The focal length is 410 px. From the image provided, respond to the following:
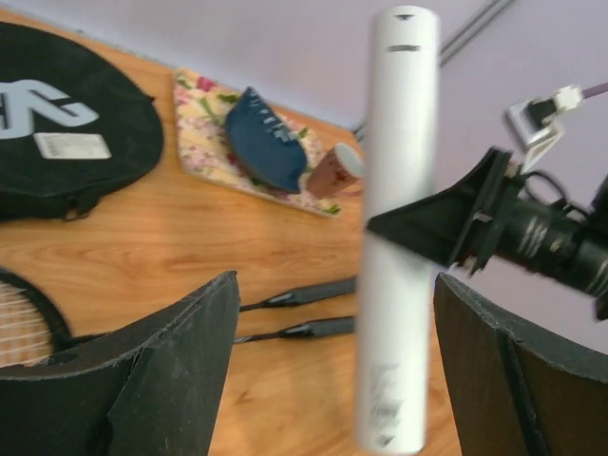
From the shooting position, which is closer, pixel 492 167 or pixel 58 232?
pixel 492 167

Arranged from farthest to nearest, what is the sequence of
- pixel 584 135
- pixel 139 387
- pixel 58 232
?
1. pixel 584 135
2. pixel 58 232
3. pixel 139 387

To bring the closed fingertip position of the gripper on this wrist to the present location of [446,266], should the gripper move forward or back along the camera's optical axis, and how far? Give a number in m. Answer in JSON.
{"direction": "forward", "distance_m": 0.162}

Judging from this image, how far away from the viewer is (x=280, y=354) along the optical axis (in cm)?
48.6

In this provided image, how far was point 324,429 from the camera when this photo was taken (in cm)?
46.7

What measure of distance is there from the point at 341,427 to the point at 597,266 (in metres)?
0.338

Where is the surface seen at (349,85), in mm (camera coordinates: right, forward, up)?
(98, 874, 303)

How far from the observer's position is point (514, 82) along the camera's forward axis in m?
0.778

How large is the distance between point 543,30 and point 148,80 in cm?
71.1

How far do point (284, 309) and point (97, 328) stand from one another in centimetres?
22.1

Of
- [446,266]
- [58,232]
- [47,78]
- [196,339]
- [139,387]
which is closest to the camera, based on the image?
[139,387]

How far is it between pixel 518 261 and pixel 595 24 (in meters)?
0.641

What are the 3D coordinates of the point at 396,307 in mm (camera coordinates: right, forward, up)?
(79, 341, -67)

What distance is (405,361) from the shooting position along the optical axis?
1.120ft

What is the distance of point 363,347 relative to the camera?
356mm

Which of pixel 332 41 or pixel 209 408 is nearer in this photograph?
pixel 209 408

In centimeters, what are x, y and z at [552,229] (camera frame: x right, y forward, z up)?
(19.1, 29.9, -0.1)

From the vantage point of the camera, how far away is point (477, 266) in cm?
31.0

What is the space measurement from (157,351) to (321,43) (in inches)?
29.73

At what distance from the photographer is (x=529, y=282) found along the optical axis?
74.4 cm

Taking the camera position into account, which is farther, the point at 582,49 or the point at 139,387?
the point at 582,49

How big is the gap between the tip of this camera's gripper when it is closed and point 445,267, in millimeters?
190

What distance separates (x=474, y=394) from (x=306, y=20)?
2.336 ft

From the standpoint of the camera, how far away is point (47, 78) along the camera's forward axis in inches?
18.75

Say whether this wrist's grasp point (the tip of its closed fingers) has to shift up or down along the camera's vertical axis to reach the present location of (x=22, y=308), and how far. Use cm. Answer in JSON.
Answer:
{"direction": "down", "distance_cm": 4.5}

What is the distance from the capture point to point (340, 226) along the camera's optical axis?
724 millimetres

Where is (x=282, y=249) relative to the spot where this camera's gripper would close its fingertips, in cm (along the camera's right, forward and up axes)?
(-4.1, 44.5, -1.2)
